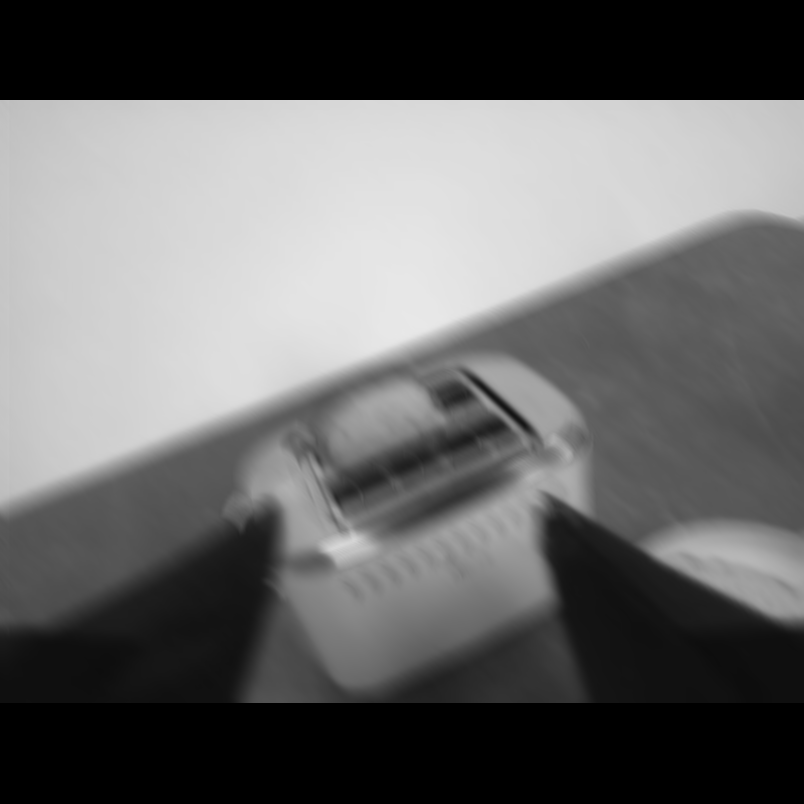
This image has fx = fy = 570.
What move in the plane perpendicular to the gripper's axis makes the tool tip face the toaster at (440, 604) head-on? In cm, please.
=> right 2.1cm, then down 21.2cm
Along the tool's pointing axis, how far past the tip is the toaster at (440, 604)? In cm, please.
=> 22.4cm
